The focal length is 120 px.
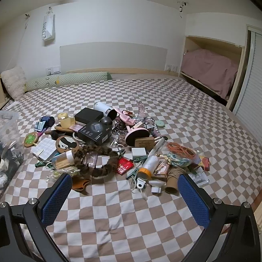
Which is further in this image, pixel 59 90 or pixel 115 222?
pixel 59 90

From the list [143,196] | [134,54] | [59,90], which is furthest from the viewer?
[134,54]

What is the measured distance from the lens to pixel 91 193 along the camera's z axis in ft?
1.057

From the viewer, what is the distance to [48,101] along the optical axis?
781 millimetres

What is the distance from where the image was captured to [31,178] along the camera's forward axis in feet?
1.033

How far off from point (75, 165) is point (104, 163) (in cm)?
10.6

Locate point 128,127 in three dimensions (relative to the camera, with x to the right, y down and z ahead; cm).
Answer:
(-0.9, -1.6, 52.8)

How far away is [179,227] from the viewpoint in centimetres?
24.0

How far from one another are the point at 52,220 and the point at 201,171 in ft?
1.520

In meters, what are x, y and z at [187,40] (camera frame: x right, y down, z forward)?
(0.700, -1.127, 1.113)

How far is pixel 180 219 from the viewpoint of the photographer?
0.860 feet

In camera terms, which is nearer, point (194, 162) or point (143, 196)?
point (143, 196)

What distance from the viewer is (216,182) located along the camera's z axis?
1.159 ft

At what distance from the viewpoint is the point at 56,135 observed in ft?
1.551

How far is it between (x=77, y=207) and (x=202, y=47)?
1969 mm

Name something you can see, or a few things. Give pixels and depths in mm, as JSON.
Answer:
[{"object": "headband", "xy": [96, 157], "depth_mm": 433}, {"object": "orange-capped bottle", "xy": [150, 165], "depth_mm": 372}, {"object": "cardboard tube", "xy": [173, 181], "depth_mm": 333}]

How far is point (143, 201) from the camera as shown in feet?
1.036

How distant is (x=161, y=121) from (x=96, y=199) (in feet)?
1.594
